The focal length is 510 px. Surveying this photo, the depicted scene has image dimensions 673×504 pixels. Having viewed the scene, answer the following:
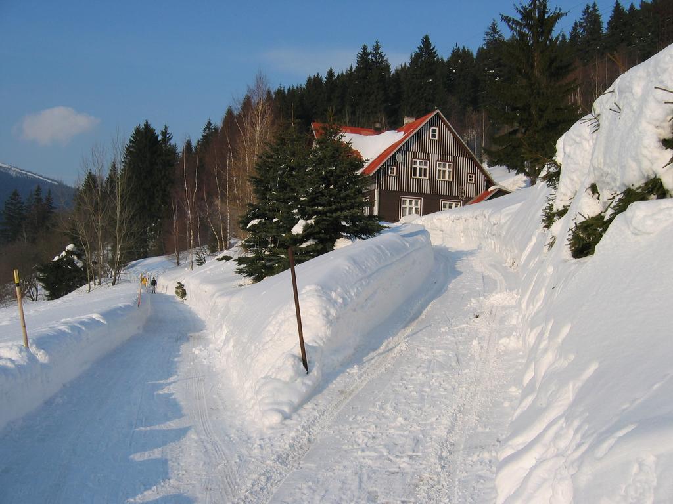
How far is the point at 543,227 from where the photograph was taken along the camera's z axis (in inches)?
485

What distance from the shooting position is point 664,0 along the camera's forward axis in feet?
161

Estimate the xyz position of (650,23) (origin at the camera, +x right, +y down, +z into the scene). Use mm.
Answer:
(32065, -23353, 51844)

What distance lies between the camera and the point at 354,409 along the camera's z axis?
6867 millimetres

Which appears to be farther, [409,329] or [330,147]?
[330,147]

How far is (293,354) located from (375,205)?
96.8 ft

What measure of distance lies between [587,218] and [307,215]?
33.5 ft

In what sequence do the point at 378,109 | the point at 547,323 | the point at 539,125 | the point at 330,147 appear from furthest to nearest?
1. the point at 378,109
2. the point at 539,125
3. the point at 330,147
4. the point at 547,323

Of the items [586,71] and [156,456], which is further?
[586,71]

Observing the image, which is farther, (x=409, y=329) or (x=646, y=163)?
(x=409, y=329)

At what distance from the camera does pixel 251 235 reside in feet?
68.1

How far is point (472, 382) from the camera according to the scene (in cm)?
734

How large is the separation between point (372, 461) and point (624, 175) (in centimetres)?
505

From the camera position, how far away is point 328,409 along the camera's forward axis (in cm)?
699

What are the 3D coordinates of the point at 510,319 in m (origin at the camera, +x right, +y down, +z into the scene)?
(3.49, 1.36, 10.20)

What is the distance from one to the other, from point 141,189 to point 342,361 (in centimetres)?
5906

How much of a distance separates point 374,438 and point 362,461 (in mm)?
521

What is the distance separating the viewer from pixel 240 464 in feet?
18.6

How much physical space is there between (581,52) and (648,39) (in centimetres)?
1322

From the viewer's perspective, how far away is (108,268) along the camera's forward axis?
43.5m

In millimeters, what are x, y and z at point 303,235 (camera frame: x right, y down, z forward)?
(-1080, -534, 16875)

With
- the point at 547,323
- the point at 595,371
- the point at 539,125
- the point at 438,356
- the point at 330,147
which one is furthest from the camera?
the point at 539,125

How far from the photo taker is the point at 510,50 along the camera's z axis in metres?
31.7
